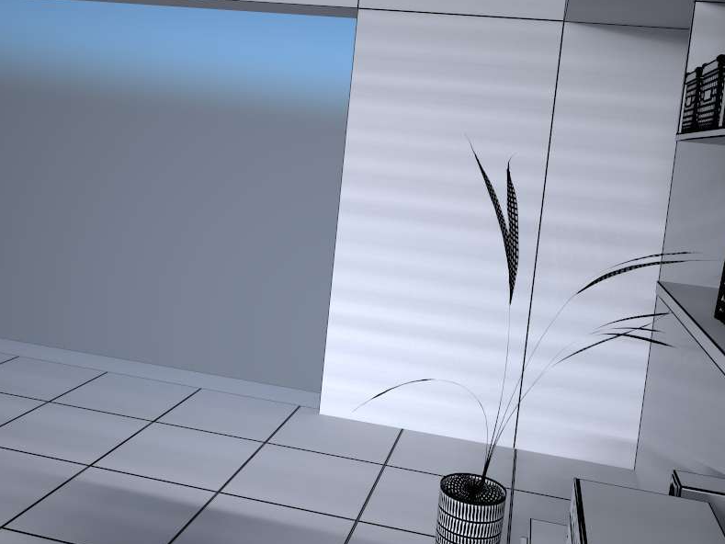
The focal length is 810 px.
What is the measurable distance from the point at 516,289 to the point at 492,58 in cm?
120

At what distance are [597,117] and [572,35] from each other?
0.43m

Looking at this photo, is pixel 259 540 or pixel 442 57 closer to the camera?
pixel 259 540

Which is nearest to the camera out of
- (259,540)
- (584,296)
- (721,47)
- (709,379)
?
(721,47)

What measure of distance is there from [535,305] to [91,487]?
2283 millimetres

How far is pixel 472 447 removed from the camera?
432cm

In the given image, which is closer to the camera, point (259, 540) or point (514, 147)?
point (259, 540)

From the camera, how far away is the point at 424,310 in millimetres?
4358

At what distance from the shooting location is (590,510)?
1973mm

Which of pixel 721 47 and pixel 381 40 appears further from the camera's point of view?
pixel 381 40

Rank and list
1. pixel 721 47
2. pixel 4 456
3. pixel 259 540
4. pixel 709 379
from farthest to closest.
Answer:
1. pixel 4 456
2. pixel 259 540
3. pixel 709 379
4. pixel 721 47

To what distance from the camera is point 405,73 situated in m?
4.20

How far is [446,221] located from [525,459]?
1271 mm

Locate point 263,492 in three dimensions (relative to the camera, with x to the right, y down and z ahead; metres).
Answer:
(-0.42, 0.93, 3.55)

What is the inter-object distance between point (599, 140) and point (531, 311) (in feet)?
3.09

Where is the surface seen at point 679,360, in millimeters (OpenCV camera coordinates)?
(1295, 358, 3375)

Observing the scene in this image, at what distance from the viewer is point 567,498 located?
3815mm

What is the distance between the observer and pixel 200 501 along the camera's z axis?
3406 millimetres

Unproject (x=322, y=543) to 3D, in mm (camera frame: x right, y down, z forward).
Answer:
(-154, 1025, 3177)

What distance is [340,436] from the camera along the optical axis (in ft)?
14.0

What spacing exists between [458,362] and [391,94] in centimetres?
146

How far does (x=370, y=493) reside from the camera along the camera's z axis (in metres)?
3.65

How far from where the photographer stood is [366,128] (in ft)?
14.1
